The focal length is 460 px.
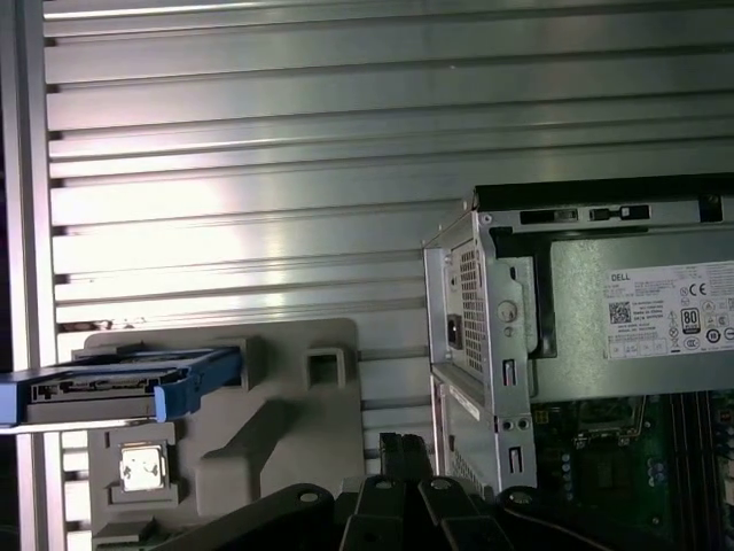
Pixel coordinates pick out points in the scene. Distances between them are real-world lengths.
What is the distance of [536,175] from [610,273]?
186mm

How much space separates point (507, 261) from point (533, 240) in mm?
17

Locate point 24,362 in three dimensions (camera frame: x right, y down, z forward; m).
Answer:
(-0.278, 0.066, 0.364)

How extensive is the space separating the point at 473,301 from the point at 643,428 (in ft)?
0.648

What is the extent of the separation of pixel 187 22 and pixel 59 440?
361mm

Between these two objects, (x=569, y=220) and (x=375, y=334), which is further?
(x=375, y=334)

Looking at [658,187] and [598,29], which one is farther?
[598,29]

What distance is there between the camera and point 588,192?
206 mm

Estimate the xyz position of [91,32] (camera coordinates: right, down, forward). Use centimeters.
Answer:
(-23.2, -20.9, 37.6)

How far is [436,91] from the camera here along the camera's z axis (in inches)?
14.95

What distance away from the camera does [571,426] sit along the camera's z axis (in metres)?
0.348

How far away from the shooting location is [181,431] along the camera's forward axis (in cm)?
35.6

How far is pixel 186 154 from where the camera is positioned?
0.374 metres

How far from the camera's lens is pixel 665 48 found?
0.385 meters

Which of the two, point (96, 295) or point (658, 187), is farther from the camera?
point (96, 295)

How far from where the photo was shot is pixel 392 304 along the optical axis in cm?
37.1

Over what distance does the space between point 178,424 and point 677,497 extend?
393mm

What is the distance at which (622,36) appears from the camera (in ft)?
1.262

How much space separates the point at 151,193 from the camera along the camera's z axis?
372mm

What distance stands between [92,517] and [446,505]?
37.0 centimetres

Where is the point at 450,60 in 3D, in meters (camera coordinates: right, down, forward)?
(0.070, -0.187, 0.381)
